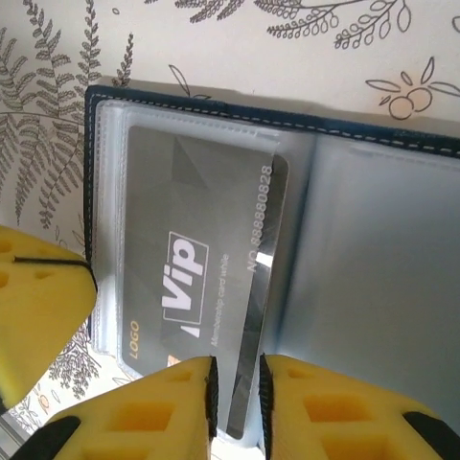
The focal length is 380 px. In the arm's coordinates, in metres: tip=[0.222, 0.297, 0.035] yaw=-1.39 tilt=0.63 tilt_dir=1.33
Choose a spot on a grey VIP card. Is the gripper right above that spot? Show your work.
Grey VIP card: pixel (198, 287)
Where the gripper would land: (260, 354)
Offset right in the picture ~ -0.019 m
Offset up in the picture ~ 0.016 m
Picture right, in the arm's axes = (cos(yaw), sin(yaw)) = (cos(-1.39), sin(-1.39)) = (0.180, -0.984)
Picture up, in the arm's axes = (-sin(yaw), cos(yaw)) = (0.984, 0.180)
Move = offset right * picture right + offset up * picture up = -0.019 * (0.180, -0.984) + 0.016 * (0.984, 0.180) = (0.012, 0.022) m
New position = tip + move = (0.222, 0.297) + (0.012, 0.022) = (0.234, 0.319) m
Distance to move = sqrt(0.012**2 + 0.022**2) = 0.025 m
Lined up (within 0.02 m)? 0.025 >= 0.02, so no
